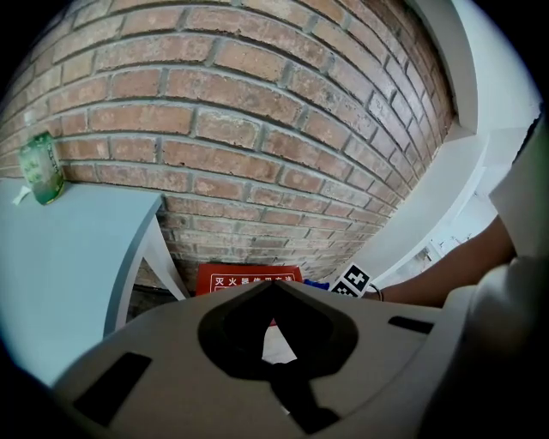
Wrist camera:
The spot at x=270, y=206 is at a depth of 32.9 centimeters.
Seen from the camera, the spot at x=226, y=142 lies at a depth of 20.4 centimeters.
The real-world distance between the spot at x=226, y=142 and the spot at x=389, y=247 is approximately 83.1 centimeters.
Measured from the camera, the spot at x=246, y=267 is 40.7 centimeters away.
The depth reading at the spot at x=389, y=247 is 54.8 centimeters.
